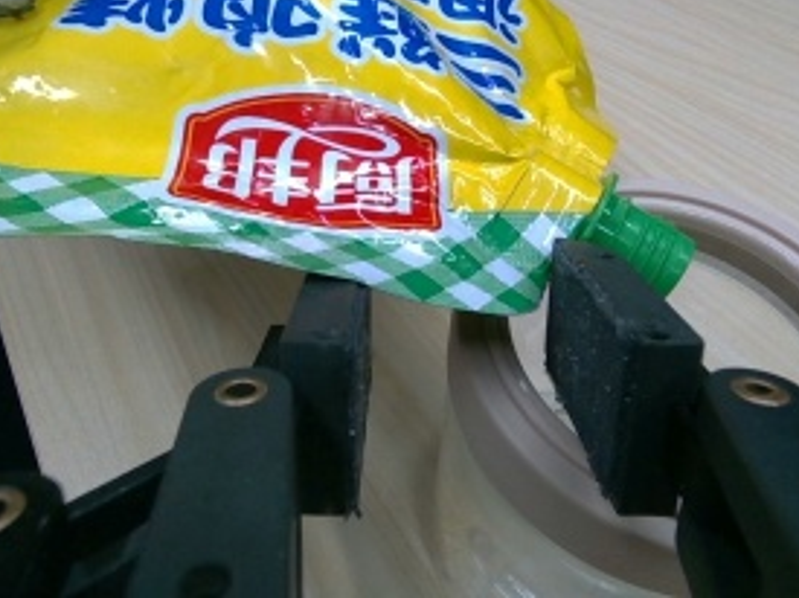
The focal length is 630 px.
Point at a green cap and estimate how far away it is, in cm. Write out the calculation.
Location: (617, 227)
Edges: (597, 210), (685, 271)
Apparent span = sqrt((685 - 597)**2 + (271 - 210)**2) = 107 px
Actual span ~ 1.9 cm
Depth = focal length * actual span / apparent span = 630 * 1.9 / 107 = 11.2 cm
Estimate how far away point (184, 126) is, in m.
0.102
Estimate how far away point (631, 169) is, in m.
0.285
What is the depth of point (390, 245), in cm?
10.0
